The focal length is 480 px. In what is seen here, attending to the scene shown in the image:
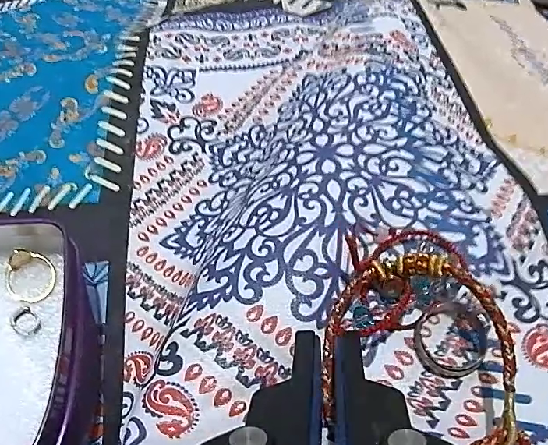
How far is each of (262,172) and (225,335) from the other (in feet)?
0.243

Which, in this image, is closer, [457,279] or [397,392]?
[397,392]

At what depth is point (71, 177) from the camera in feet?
0.670

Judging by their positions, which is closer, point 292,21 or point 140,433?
point 140,433

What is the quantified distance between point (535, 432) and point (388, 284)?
0.061 meters

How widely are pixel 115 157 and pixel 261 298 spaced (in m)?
0.118

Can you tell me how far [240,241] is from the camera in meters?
0.150

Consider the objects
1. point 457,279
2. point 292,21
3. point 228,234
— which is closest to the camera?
point 457,279

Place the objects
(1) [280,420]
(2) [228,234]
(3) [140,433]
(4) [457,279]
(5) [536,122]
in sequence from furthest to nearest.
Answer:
(5) [536,122]
(2) [228,234]
(4) [457,279]
(3) [140,433]
(1) [280,420]

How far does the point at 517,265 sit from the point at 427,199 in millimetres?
39

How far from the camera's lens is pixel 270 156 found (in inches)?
7.37

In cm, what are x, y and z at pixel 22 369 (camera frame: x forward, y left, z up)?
(12.7, 7.8, -4.4)

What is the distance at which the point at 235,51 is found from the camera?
26.3 cm

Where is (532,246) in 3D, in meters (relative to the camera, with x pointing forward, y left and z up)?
(0.150, -0.090, -0.008)

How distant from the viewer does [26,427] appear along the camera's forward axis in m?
0.114

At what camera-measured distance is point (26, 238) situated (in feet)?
0.495

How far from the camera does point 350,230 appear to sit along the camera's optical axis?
14.8 centimetres

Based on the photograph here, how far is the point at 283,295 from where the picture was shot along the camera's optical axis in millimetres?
134

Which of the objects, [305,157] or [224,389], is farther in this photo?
[305,157]

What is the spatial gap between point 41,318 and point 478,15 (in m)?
0.353

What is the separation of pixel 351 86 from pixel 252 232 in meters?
0.085

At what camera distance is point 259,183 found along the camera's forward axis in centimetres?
17.5

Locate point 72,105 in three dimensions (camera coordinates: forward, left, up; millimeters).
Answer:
(226, 104, 59)
